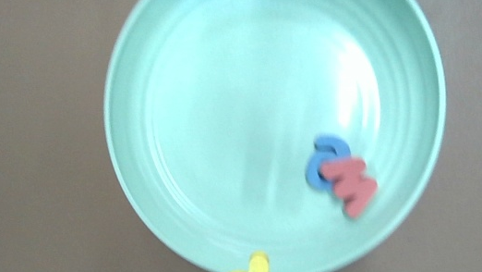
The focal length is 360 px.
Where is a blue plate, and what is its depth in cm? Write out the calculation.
Pixel: (252, 52)
Endpoints: (105, 115), (444, 115)
Size in the image = 444 − 105 = 339 px
True size ≈ 19.7 cm
Depth = focal length × true size / size in the image = 360 × 19.7 / 339 = 20.9 cm
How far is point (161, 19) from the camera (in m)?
0.224
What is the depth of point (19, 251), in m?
0.275
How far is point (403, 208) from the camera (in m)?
0.192
